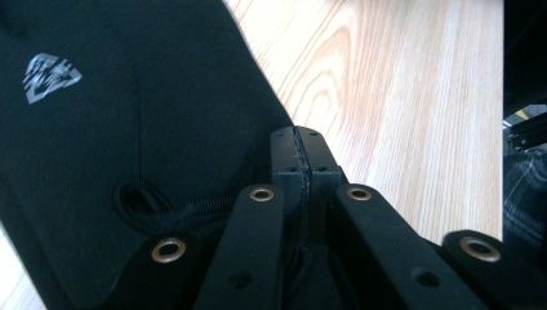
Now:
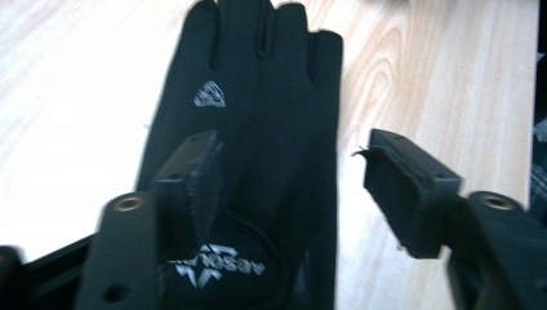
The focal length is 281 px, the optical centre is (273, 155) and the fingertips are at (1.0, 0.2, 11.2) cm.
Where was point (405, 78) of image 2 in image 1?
[354, 98]
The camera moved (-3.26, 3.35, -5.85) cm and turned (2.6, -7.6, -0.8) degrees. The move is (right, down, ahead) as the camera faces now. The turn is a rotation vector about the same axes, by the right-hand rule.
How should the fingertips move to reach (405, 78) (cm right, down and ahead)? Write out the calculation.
Same point in image 1: (354, 98)
Lens distortion: small
Corrected for the turn = (354, 98) rotated by (-2.6, 7.6, 0.8) degrees = (396, 110)
Disparity in y = 110 - 78 = 32 px
Pixels from centre = 110 - 155 = -45 px
Depth = (focal length * move down - pixels from centre * move ahead) / disparity = (281 * 3.35 - (-45) * (-5.85)) / 32 = (941.35 - 263.25) / 32 = 678.1 / 32 = 21.2 cm
Right of the camera = (x - centre x) * depth / focal length = (405 - 273) * 21.2 / 281 = 10.0 cm
Down from the camera = (y - centre y) * depth / focal length = (78 - 155) * 21.2 / 281 = -5.8 cm
From the fingertips = (right, down, depth) - fingertips = (10.0, -5.8, 21.2) - (1.0, 0.2, 11.2) = (9.0, -6.0, 10.0) cm
Would the fingertips close on that exact spot? no
